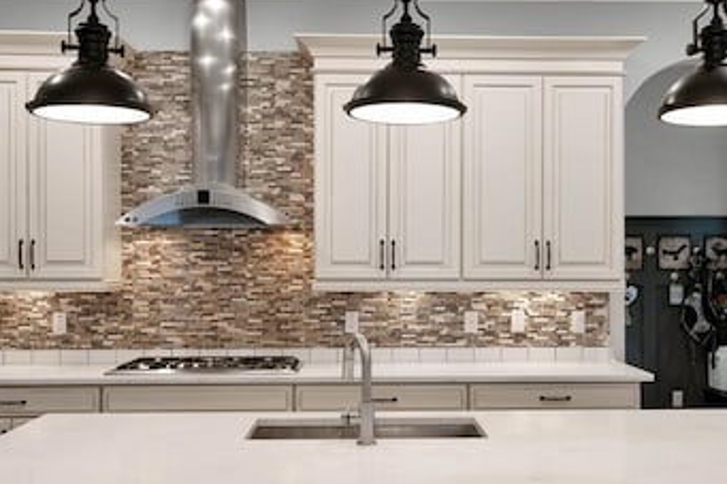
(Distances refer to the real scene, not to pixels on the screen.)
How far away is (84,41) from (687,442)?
6.62ft

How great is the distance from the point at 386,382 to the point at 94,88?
7.33ft

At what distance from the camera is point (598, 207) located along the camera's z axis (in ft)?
14.0

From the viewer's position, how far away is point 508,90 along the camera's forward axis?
427cm

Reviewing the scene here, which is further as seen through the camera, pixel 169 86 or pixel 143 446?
pixel 169 86

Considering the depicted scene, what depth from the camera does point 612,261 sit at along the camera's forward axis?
4249 mm

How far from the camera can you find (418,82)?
2.26m

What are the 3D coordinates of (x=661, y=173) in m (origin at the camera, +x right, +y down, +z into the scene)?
(2.38, -0.54, 6.69)

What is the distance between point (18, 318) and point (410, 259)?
2.12 m

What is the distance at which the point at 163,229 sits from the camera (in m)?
4.57

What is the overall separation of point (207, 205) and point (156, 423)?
135 cm

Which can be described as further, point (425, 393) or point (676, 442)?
point (425, 393)

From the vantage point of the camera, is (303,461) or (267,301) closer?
(303,461)

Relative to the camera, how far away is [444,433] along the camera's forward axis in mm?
2808

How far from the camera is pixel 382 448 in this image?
2428mm

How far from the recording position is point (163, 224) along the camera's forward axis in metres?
4.14

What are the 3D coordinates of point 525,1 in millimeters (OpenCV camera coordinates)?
(872, -1293, 4560)

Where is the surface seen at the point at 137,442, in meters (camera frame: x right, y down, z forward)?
(-0.66, 0.59, 2.49)

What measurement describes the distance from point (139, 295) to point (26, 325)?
617 millimetres

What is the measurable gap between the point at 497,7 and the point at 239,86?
56.8 inches

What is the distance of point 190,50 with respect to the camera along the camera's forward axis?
173 inches
